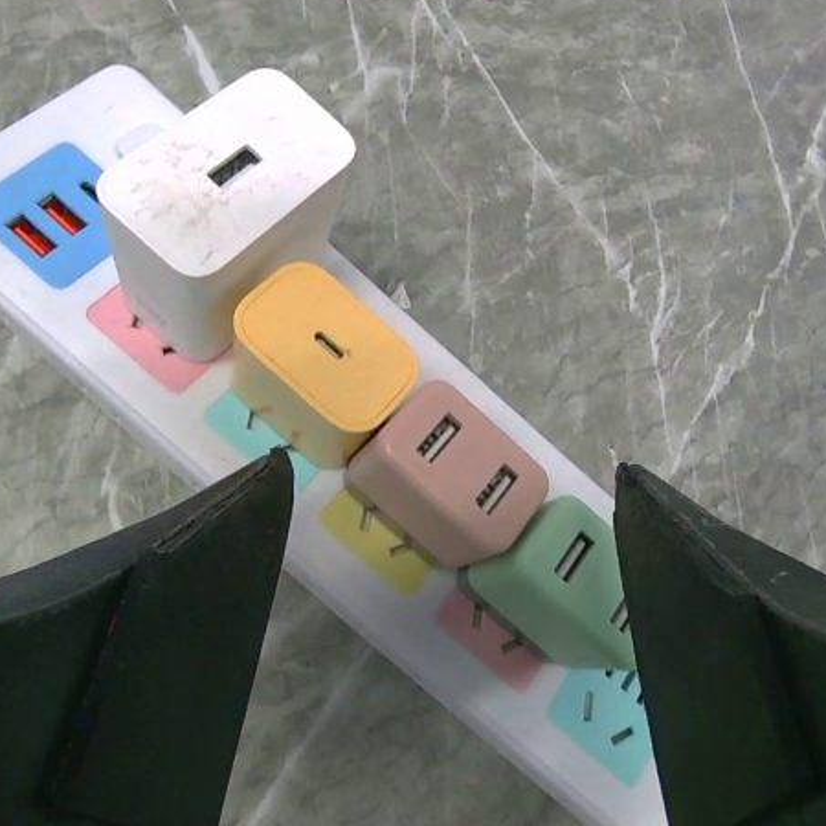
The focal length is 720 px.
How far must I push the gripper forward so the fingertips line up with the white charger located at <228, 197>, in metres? The white charger located at <228, 197> is 0.049 metres ahead.
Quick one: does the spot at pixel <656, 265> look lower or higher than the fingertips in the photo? The spot at pixel <656, 265> is higher in the photo.
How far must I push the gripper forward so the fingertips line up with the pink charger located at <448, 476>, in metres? The pink charger located at <448, 476> is 0.008 metres ahead.
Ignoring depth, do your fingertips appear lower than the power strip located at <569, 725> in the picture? No.
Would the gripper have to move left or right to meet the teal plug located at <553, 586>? Confirmed: right.
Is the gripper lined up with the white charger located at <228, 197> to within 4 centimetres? No.
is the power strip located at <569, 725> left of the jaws No.
